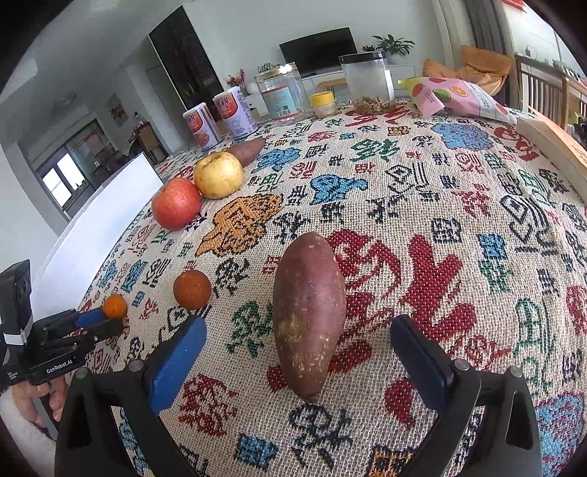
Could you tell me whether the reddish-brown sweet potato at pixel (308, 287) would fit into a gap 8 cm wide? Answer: Yes
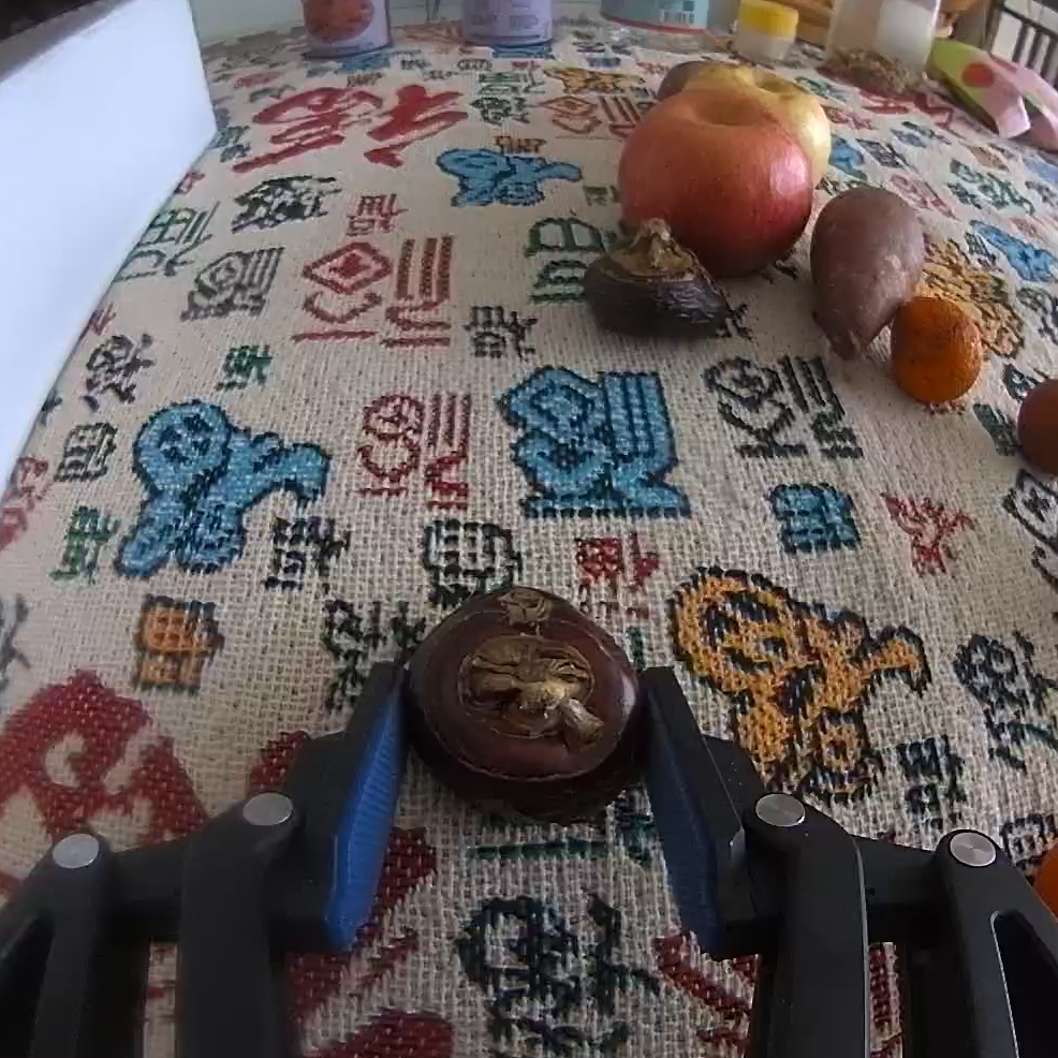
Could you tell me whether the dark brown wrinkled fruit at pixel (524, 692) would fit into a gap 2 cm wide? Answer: No
